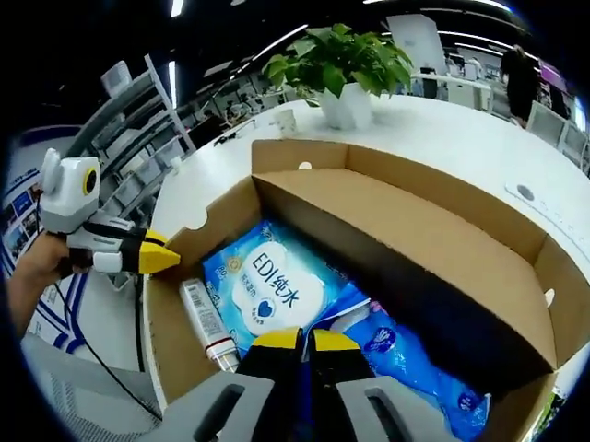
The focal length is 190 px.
Q1. Estimate how far from the lens the surface at (304, 145) is. Answer in centimeters.
A1. 22.3 centimeters

Q2. Estimate how far from the lens the surface at (282, 98) is. Answer in centimeters.
A2. 454.0 centimeters

Q3. Estimate how far from the lens the surface at (429, 158) is. Answer in centimeters.
A3. 27.3 centimeters

Q4. Estimate how far from the lens the surface at (415, 268) is. Answer in centimeters.
A4. 7.8 centimeters

Q5. Estimate how far from the lens the surface at (171, 362) is. Answer in centimeters.
A5. 9.2 centimeters

Q6. Estimate how far from the lens the surface at (387, 140) is. Answer in centimeters.
A6. 35.8 centimeters

Q7. What's the depth to the surface at (376, 366) in centimeters?
A7. 8.0 centimeters

